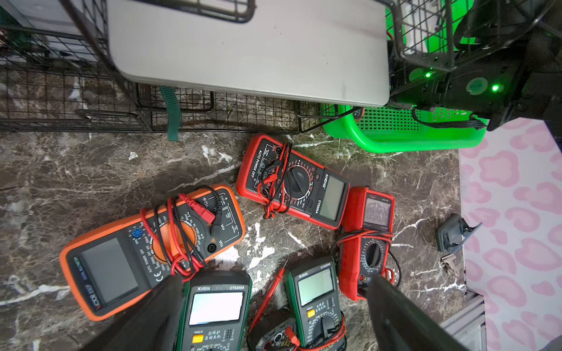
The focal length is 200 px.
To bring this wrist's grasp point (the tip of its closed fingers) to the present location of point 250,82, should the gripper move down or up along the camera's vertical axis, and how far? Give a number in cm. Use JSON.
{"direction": "up", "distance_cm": 10.7}

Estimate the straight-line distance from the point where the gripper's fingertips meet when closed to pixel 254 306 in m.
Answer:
0.246

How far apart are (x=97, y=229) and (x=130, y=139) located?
0.100 meters

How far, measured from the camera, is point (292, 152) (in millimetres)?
288

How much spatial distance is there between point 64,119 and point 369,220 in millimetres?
426

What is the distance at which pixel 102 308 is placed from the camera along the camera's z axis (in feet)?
0.630

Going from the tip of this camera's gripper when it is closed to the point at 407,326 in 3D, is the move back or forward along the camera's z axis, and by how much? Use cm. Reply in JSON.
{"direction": "back", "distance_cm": 2.5}

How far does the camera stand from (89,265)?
18.9 cm

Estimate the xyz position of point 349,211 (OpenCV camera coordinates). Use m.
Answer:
(0.128, 0.059, 0.337)

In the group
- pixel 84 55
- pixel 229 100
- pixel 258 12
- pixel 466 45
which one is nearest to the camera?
pixel 258 12

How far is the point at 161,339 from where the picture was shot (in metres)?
0.079

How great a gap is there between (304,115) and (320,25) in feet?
0.584

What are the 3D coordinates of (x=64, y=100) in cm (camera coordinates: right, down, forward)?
(-22.9, -7.6, 21.3)

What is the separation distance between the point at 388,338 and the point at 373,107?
0.165 m

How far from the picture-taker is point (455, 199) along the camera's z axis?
0.525 meters

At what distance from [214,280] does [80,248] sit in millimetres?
140

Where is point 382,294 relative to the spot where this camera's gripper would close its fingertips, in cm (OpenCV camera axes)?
(4.7, -0.2, -1.0)

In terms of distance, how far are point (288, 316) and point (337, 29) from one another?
32.0 cm

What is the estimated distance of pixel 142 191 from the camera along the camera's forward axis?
24.3 centimetres

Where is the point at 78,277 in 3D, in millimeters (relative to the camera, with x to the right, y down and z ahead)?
(-185, 90, 185)

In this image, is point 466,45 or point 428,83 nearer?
point 466,45

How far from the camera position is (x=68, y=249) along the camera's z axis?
0.183 m

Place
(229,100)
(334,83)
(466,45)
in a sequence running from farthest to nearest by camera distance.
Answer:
(229,100), (466,45), (334,83)

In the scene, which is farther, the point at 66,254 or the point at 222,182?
the point at 222,182

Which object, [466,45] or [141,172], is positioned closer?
[466,45]

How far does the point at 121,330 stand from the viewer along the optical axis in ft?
0.201

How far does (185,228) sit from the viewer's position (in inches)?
8.71
